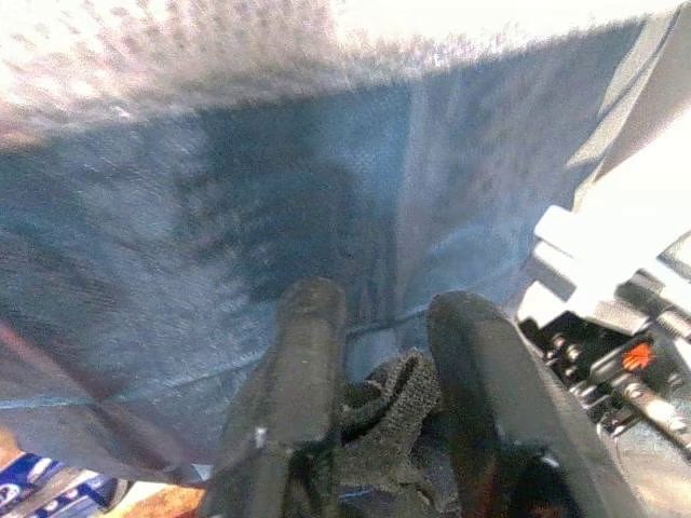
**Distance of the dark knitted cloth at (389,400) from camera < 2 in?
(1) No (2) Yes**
1

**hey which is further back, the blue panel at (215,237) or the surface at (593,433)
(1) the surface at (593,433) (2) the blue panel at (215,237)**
2

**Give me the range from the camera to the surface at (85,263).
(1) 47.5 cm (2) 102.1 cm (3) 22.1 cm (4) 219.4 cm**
3

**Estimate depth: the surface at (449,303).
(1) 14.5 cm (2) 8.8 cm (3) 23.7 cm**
2

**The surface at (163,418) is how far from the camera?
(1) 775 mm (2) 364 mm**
2

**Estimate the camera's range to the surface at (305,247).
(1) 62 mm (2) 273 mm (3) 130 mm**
2

